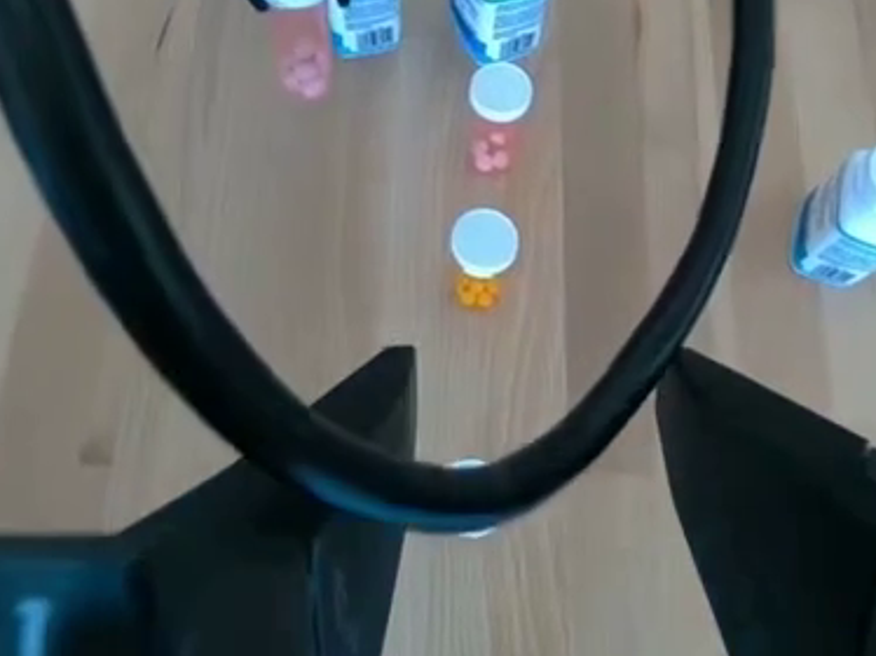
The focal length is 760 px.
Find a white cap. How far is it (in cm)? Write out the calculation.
Pixel: (483, 240)
Opposite edges: (450, 243), (518, 243)
Size in the image = 518 − 450 = 68 px
True size ≈ 2.7 cm
Distance from the camera = focal length × true size / size in the image = 760 × 2.7 / 68 = 30.2 cm
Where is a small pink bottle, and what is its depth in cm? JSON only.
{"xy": [497, 85], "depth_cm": 32.9}
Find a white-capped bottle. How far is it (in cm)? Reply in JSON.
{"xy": [867, 214], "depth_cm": 35.1}
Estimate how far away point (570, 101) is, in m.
0.451
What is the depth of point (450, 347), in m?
0.350
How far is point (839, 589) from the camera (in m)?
0.065
